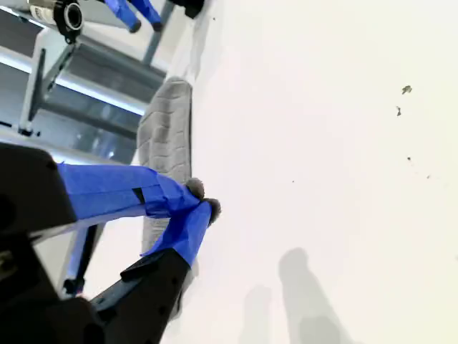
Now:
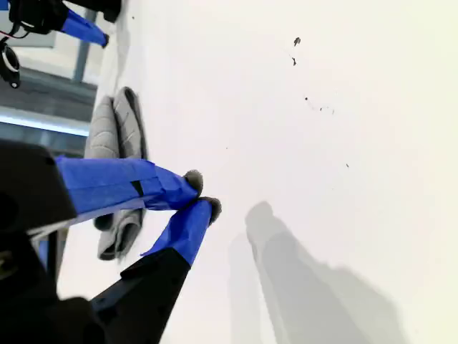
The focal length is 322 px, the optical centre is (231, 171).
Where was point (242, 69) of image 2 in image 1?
[328, 103]
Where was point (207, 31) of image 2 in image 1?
[294, 50]
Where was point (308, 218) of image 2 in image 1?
[383, 303]
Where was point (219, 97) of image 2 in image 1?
[294, 126]
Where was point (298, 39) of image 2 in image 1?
[409, 87]
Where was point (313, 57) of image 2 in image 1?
[424, 113]
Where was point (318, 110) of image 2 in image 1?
[420, 178]
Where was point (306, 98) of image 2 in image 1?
[409, 158]
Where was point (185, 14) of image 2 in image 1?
[271, 27]
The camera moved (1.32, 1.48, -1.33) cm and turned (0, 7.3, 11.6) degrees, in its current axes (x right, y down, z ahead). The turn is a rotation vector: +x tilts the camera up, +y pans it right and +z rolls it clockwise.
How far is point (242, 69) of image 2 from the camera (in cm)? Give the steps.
Same point in image 1: (328, 103)
Lens distortion: small
With the camera's turn undone = (328, 103) rotated by (0, -7.3, -11.6) degrees = (270, 91)
Shift in x = 270 - 242 = 28 px
Pixels from centre = 270 - 231 = 39 px
Depth = (focal length * move right - pixels from centre * move ahead) / shift = (322 * 1.32 - 39 * (-1.33)) / 28 = (425.04 - (-51.87)) / 28 = 476.91 / 28 = 17.0 cm
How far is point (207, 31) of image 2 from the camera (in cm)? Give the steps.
Same point in image 1: (294, 50)
Lens distortion: small
With the camera's turn undone = (294, 50) rotated by (0, -7.3, -11.6) degrees = (227, 45)
Shift in x = 227 - 207 = 20 px
Pixels from centre = 227 - 231 = -4 px
Depth = (focal length * move right - pixels from centre * move ahead) / shift = (322 * 1.32 - (-4) * (-1.33)) / 20 = (425.04 - 5.32) / 20 = 419.72 / 20 = 21.0 cm
